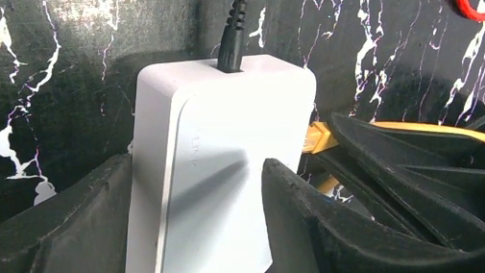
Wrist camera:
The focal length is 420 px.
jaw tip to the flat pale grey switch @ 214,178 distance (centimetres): 0.9
